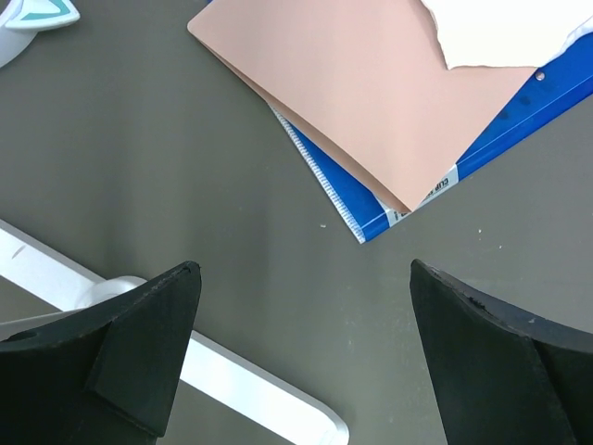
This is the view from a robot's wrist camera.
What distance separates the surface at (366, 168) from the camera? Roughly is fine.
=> 257 mm
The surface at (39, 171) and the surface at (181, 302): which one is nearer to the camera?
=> the surface at (181, 302)
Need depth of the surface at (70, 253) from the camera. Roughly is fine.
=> 285 mm
